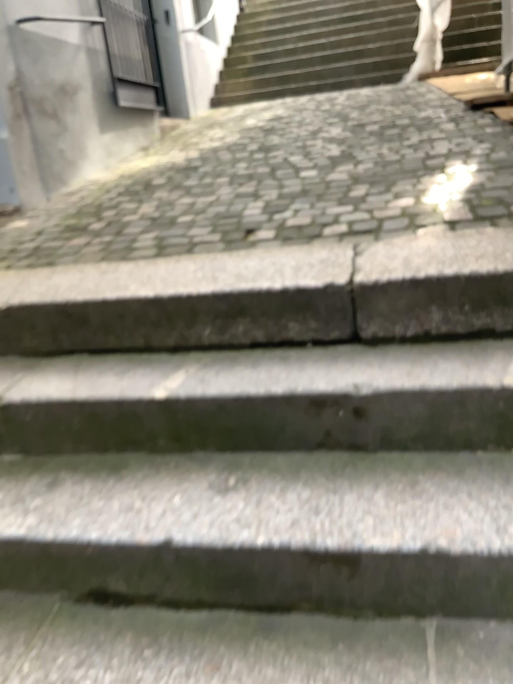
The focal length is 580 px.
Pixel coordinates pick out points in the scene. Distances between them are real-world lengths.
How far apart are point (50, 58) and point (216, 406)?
8.86 feet

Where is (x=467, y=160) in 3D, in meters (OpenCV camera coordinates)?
(0.96, -0.79, 2.62)

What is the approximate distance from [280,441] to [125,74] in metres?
3.68

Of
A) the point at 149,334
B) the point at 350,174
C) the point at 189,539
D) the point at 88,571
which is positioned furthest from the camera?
the point at 350,174

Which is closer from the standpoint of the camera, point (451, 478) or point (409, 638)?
point (409, 638)

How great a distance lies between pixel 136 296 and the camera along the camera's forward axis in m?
1.63

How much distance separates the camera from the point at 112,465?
4.62 ft

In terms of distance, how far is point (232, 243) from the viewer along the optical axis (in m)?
2.00

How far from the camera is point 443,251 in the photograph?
5.25ft

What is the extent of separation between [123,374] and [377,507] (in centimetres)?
75

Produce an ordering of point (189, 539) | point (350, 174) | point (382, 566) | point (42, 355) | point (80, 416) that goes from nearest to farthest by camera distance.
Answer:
1. point (382, 566)
2. point (189, 539)
3. point (80, 416)
4. point (42, 355)
5. point (350, 174)

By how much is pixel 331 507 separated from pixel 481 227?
1.09 metres

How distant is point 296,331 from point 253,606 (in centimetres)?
65

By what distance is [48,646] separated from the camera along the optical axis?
1127 millimetres

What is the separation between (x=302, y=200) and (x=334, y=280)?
1009 mm

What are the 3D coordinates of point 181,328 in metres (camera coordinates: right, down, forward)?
(-0.20, -0.02, 1.59)

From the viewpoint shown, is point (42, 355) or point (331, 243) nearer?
point (42, 355)

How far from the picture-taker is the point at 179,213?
2480mm

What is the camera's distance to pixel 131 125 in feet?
14.0

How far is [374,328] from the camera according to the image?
145cm

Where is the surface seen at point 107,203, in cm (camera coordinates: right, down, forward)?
(-75, -66, 292)

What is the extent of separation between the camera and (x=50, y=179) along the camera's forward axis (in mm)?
3119

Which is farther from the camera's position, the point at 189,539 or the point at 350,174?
the point at 350,174
